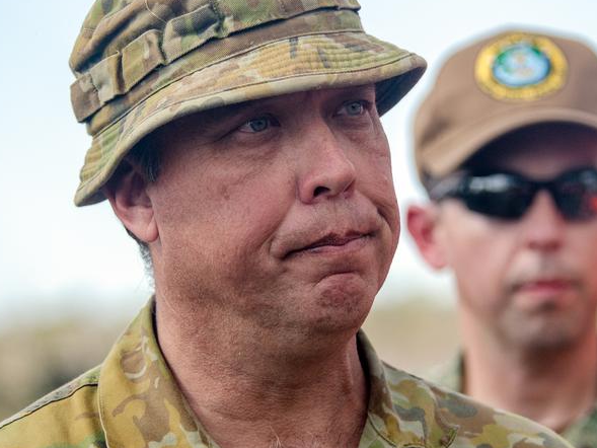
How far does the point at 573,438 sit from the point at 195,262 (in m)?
3.06

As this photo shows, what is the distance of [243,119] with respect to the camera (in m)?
3.31

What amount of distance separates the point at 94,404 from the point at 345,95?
96 cm

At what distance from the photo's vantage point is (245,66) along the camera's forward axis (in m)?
3.28

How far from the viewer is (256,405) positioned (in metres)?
3.43

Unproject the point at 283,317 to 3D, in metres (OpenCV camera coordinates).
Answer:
(-0.04, 0.22, 3.28)

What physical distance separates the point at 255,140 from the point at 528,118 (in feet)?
9.13

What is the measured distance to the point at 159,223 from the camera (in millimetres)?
3469

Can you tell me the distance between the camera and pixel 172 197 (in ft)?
11.2

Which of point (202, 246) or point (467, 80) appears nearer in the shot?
point (202, 246)

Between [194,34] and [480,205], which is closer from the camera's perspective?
[194,34]

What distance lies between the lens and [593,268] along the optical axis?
5871 mm

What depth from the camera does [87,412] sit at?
3.40m

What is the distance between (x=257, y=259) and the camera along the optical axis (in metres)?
3.27

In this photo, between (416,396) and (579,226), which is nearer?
(416,396)

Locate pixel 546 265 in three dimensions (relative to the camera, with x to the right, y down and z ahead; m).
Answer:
(1.02, 0.17, 5.80)

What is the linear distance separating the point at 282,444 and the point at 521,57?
331cm

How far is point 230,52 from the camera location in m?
3.35

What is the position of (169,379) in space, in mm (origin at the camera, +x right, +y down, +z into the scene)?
(-308, 373, 3409)

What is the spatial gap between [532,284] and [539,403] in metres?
0.60

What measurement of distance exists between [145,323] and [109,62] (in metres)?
0.66
